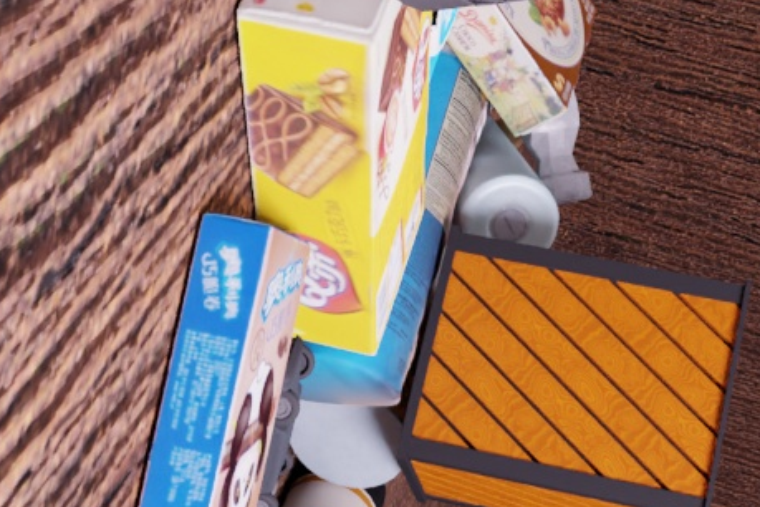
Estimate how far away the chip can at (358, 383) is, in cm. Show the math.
Edges: (427, 215), (376, 486)
Real size parallel to the image plane: about 17.9 cm
Size in the image = sqrt((427 - 376)^2 + (486 - 215)^2) = 276 px
Focal length: about 1520 px
Depth = focal length * real size / size in the image = 1520 * 17.9 / 276 = 98.6 cm
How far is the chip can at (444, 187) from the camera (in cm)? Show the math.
Edges: (451, 52), (338, 405)
Real size parallel to the image plane: about 21.8 cm
Size in the image = sqrt((451 - 338)^2 + (405 - 52)^2) = 371 px
Depth = focal length * real size / size in the image = 1520 * 21.8 / 371 = 89.3 cm
